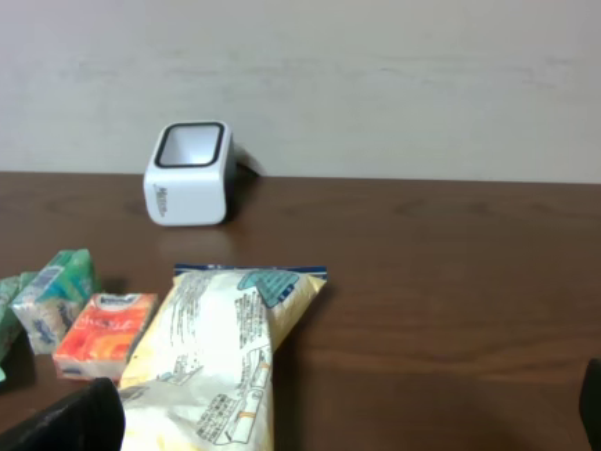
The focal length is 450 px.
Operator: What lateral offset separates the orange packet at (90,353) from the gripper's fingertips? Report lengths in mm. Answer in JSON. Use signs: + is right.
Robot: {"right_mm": -171}
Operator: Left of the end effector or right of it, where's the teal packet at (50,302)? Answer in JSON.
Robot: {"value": "left"}
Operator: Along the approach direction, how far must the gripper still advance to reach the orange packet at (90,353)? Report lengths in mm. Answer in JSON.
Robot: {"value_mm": 172}
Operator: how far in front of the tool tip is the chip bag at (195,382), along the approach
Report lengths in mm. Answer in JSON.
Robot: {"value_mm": 133}
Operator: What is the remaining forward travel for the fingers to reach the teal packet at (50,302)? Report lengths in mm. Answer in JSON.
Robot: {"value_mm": 204}
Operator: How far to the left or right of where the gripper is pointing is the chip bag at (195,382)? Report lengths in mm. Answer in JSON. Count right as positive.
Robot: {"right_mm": -85}
